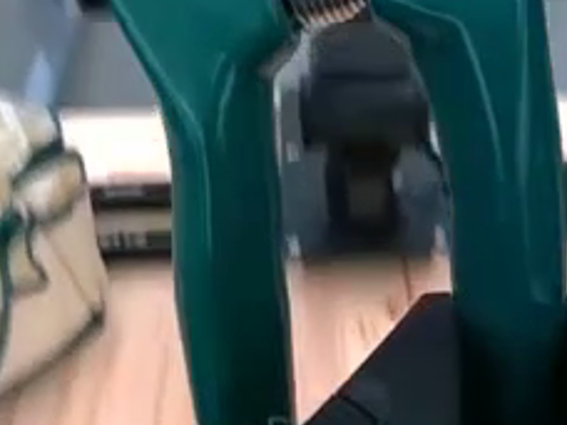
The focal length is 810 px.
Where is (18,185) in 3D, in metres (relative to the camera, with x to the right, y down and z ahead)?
(-0.146, -0.016, 0.492)

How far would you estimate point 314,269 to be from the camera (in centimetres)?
60.8

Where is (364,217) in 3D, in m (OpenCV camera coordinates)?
(0.062, 0.004, 0.598)

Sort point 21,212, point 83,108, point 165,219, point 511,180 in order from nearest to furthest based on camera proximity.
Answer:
point 511,180 < point 21,212 < point 165,219 < point 83,108

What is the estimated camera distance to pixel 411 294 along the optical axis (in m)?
0.581

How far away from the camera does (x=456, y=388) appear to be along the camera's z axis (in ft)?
0.258

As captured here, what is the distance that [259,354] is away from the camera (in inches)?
3.99

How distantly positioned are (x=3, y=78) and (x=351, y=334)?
2.040 metres

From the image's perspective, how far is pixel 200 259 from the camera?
9.9cm

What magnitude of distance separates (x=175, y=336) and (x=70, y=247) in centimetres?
10.0

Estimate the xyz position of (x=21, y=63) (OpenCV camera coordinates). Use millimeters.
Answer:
(-723, -425, 2446)

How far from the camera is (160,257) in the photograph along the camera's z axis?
2.062ft

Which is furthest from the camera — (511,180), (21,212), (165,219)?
(165,219)

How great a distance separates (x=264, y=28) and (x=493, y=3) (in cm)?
2.5

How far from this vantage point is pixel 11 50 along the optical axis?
98.19 inches

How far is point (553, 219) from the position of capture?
8.9 cm

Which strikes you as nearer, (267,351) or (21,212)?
(267,351)

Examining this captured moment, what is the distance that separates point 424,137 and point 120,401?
260mm

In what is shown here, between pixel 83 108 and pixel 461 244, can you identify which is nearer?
pixel 461 244

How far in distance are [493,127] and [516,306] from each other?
2.1 centimetres

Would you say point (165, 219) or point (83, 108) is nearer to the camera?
point (165, 219)

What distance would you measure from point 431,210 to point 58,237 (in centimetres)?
26.2

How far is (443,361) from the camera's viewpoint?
0.082 meters
